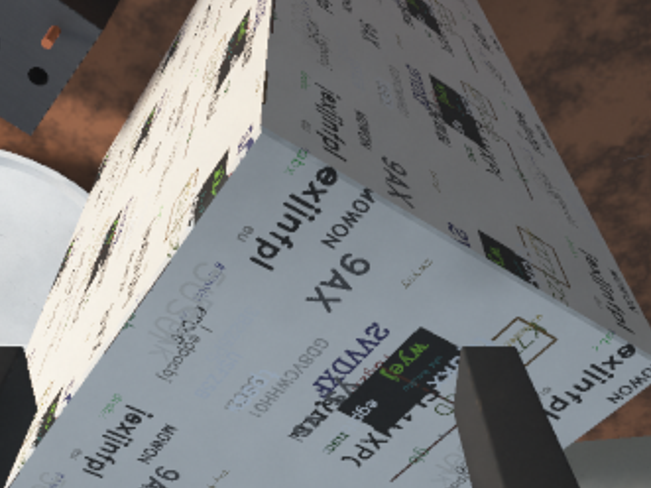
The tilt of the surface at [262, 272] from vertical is 90°.
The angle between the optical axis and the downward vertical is 36°.
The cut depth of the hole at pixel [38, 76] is 1.3 centimetres.
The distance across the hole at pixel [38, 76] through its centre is 0.9 centimetres.
